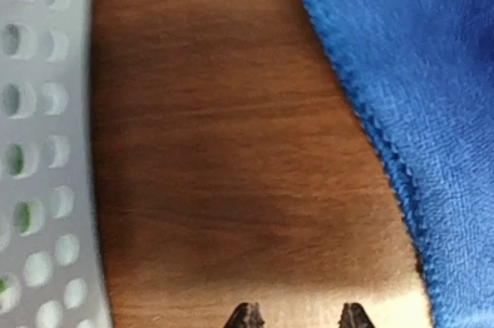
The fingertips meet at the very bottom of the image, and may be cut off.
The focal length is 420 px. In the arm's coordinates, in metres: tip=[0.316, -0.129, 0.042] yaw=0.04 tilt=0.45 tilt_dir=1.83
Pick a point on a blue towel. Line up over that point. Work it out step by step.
Blue towel: pixel (472, 4)
Where the gripper would land: (308, 276)
Gap right in the image ≈ 0.048 m
Gap up in the image ≈ 0.082 m
Image right, in the arm's axes = (cos(yaw), sin(yaw)) = (cos(0.04), sin(0.04)) = (0.999, 0.040)
Image up, in the arm's axes = (-sin(yaw), cos(yaw)) = (-0.040, 0.999)
Move = gap right · image right + gap up · image up = 0.048 · (0.999, 0.040) + 0.082 · (-0.040, 0.999) = (0.045, 0.084) m
New position = tip + move = (0.316, -0.129) + (0.045, 0.084) = (0.361, -0.045) m
Length of the move = √(0.045² + 0.084²) = 0.095 m
Lined up before moving (within 0.02 m)? 0.095 ≥ 0.02, so no
